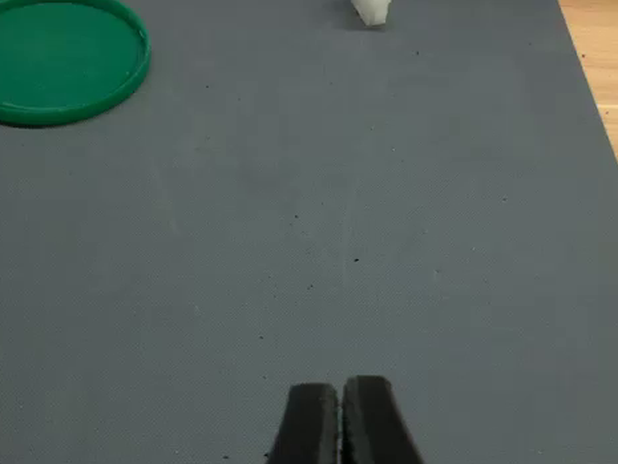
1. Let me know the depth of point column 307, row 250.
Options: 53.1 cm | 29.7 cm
29.7 cm
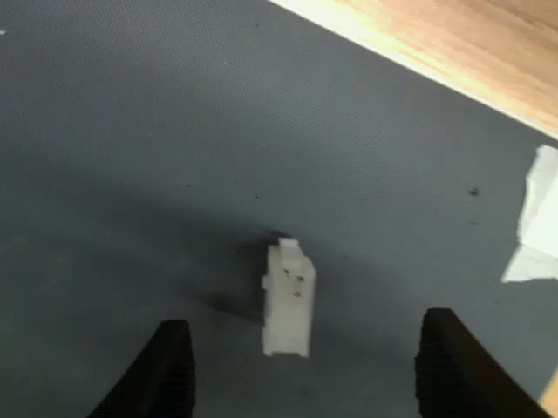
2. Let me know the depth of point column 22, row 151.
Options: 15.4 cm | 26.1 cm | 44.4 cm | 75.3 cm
15.4 cm
